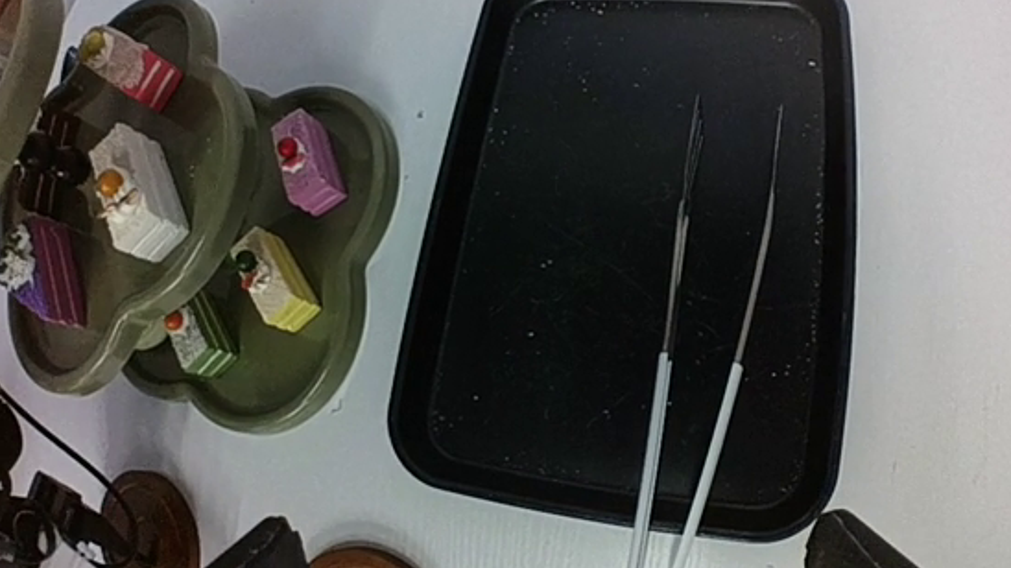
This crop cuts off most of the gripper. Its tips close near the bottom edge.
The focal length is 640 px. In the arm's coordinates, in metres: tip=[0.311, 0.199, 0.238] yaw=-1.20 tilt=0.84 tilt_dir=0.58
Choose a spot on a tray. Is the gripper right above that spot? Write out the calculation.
Tray: pixel (574, 163)
Where the gripper would land: (663, 488)
Error right in the picture ≈ -0.042 m
Error up in the picture ≈ 0.192 m
Picture right, in the arm's axes = (cos(yaw), sin(yaw)) = (cos(-1.20), sin(-1.20)) = (0.362, -0.932)
Picture up, in the arm's axes = (-sin(yaw), cos(yaw)) = (0.932, 0.362)
Move = error right × picture right + error up × picture up = -0.042 × (0.362, -0.932) + 0.192 × (0.932, 0.362) = (0.164, 0.109) m
Target = tip + move = (0.311, 0.199) + (0.164, 0.109) = (0.475, 0.308) m
Length of the move = √(0.164² + 0.109²) = 0.197 m
Lined up (within 0.02 m)? 0.197 ≥ 0.02, so no
